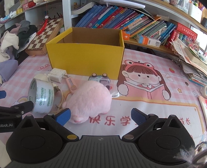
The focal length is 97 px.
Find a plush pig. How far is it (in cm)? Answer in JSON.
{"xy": [90, 102], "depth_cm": 17.8}
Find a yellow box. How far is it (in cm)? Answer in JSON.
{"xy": [85, 60], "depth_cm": 27.6}
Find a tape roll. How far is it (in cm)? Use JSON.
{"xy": [41, 96], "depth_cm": 17.3}
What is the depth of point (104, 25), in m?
0.49
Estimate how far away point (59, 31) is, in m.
0.52
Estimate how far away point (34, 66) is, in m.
0.36
